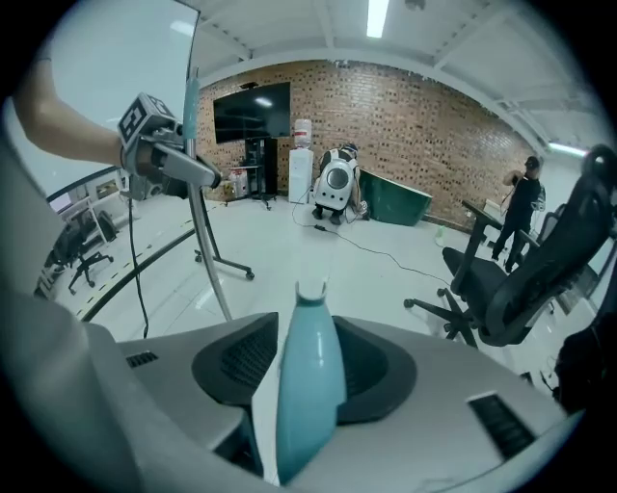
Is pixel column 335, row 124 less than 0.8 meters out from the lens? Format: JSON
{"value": false}
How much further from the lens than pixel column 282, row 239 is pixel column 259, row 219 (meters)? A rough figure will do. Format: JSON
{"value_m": 0.4}
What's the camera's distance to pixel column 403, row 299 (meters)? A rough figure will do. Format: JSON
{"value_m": 0.9}
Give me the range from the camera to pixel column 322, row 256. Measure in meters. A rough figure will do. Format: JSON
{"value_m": 1.2}
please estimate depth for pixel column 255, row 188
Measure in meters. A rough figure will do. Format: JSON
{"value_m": 2.4}
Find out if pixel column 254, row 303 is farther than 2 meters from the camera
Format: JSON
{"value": false}
